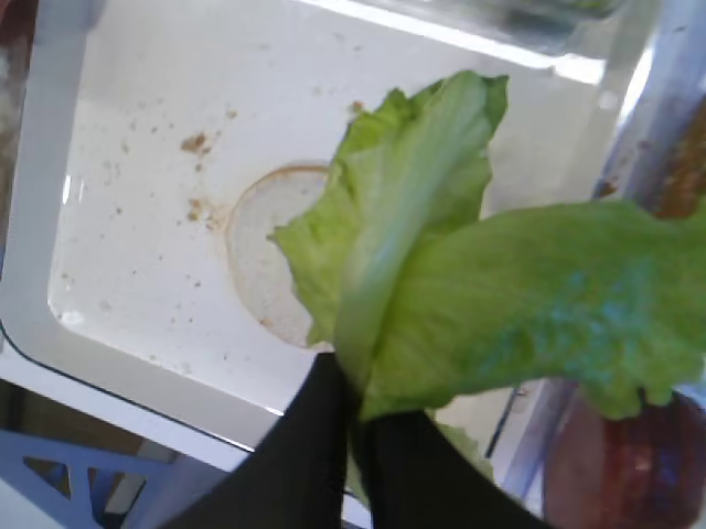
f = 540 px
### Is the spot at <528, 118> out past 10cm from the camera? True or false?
True

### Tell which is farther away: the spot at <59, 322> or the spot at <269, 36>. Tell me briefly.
The spot at <59, 322>.

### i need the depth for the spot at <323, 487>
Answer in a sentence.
The camera is 7.3cm from the spot at <323, 487>.

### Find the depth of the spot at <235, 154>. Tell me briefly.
About 26.2cm.

